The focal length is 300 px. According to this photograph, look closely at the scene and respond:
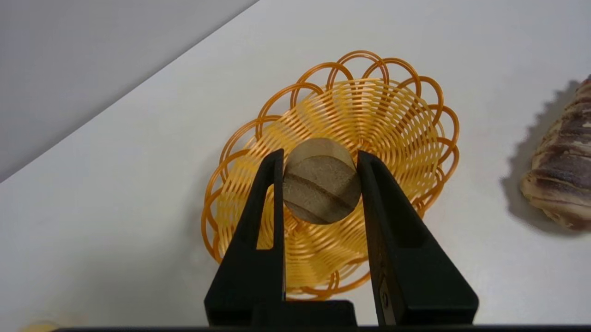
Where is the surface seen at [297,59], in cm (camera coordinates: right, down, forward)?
(0.2, -10.4, 28.5)

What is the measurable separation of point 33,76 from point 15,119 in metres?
0.037

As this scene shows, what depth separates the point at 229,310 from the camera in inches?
2.53

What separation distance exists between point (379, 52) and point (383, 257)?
253 mm

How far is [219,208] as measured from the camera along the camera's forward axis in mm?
182

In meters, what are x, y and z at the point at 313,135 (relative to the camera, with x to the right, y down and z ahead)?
(0.013, -0.024, 0.218)

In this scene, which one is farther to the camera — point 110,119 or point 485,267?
point 110,119

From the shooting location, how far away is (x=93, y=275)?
0.214 meters

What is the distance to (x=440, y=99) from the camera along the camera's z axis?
20.3 cm

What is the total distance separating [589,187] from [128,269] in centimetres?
31.9

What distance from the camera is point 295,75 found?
0.914 ft

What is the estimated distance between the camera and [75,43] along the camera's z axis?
0.217 meters

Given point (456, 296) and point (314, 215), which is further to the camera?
point (314, 215)

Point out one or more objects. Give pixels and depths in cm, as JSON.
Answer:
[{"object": "yellow basket", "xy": [406, 138], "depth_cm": 21.2}]

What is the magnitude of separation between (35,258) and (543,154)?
38.1 centimetres

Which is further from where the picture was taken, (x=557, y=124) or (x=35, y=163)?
(x=35, y=163)

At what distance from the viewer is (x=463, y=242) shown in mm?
216

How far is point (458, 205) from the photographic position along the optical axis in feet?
0.744
